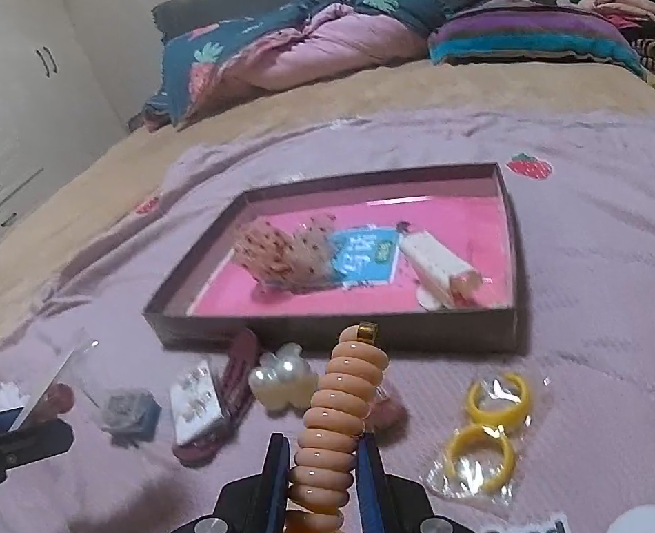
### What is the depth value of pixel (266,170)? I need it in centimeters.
~63.4 cm

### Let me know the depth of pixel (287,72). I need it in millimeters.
~1278 mm

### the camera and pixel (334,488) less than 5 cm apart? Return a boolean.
False

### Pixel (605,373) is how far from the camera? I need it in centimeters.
~21.5 cm

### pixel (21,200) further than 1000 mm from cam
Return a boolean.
True

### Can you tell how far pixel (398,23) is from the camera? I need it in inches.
~46.4 in

